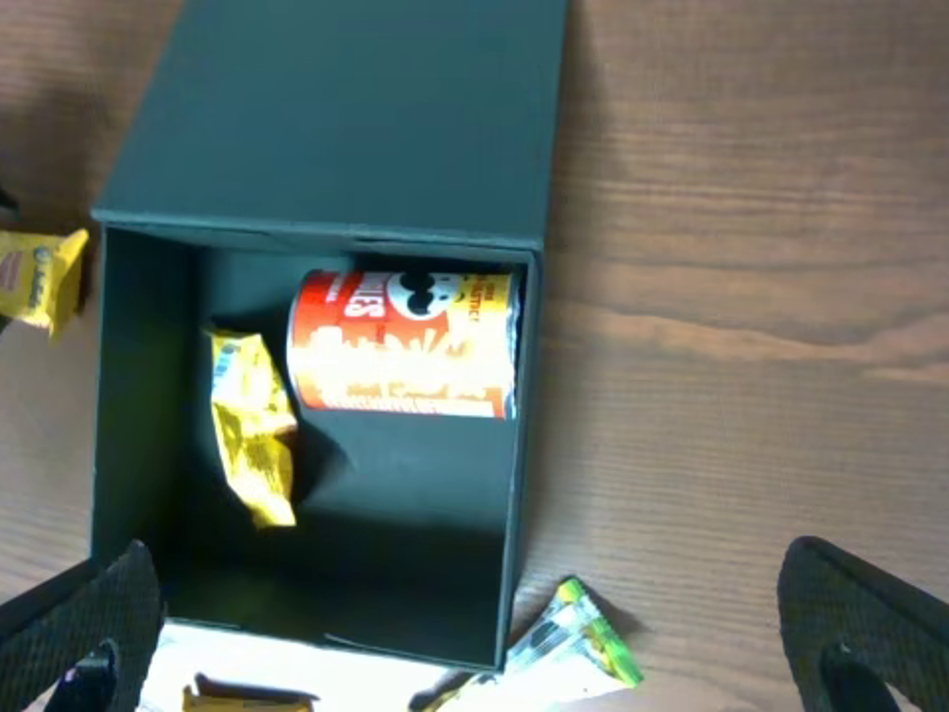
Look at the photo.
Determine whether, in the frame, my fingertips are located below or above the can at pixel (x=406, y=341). In the frame, the fingertips are below the can at pixel (x=406, y=341).
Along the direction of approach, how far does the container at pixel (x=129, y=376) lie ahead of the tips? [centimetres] For the fingertips to be even with the container at pixel (x=129, y=376), the arm must advance 20.0 centimetres.
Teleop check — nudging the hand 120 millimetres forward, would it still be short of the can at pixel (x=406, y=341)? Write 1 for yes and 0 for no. 1
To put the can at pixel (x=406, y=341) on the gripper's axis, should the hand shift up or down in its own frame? In the tool frame, pointing straight at the can at pixel (x=406, y=341) requires the gripper to move down.
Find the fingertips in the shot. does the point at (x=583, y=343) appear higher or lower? In the shot, the point at (x=583, y=343) appears higher than the fingertips.
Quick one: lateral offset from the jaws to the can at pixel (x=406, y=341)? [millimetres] Compared with the fingertips, the can at pixel (x=406, y=341) sits off to the side by 24 millimetres left.
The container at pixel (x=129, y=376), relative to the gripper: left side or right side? With respect to the fingers, the container at pixel (x=129, y=376) is located on the left.
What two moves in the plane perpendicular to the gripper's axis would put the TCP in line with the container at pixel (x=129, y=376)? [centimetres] Aligning the claw with the container at pixel (x=129, y=376) in the gripper's own frame takes 15.9 centimetres left and 6.6 centimetres down.
